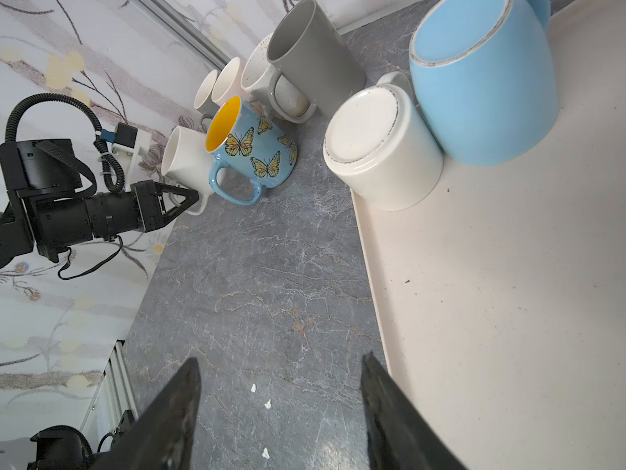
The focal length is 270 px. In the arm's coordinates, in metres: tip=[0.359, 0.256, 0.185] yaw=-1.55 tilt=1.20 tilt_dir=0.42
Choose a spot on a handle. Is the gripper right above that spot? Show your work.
Handle: pixel (543, 7)
Spot straight below the gripper: (445, 394)
Offset right in the image ≈ 0.142 m
Offset up in the image ≈ 0.202 m
Image right, in the arm's axes = (cos(yaw), sin(yaw)) = (cos(-1.55), sin(-1.55)) = (0.021, -1.000)
Image up, in the arm's axes = (-sin(yaw), cos(yaw)) = (1.000, 0.021)
Move = offset right · image right + offset up · image up = 0.142 · (0.021, -1.000) + 0.202 · (1.000, 0.021) = (0.205, -0.138) m
New position = tip + move = (0.359, 0.256) + (0.205, -0.138) = (0.564, 0.118) m
Length of the move = √(0.205² + (-0.138)²) = 0.247 m
Lined up (within 0.02 m)? 0.247 ≥ 0.02, so no
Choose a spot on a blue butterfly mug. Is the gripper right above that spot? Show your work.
Blue butterfly mug: pixel (249, 146)
Spot straight below the gripper: (445, 394)
Offset right in the image ≈ -0.136 m
Offset up in the image ≈ 0.268 m
Image right, in the arm's axes = (cos(yaw), sin(yaw)) = (cos(-1.55), sin(-1.55)) = (0.021, -1.000)
Image up, in the arm's axes = (-sin(yaw), cos(yaw)) = (1.000, 0.021)
Move = offset right · image right + offset up · image up = -0.136 · (0.021, -1.000) + 0.268 · (1.000, 0.021) = (0.265, 0.142) m
New position = tip + move = (0.359, 0.256) + (0.265, 0.142) = (0.624, 0.398) m
Length of the move = √(0.265² + 0.142²) = 0.301 m
Lined up (within 0.02 m)? 0.301 ≥ 0.02, so no
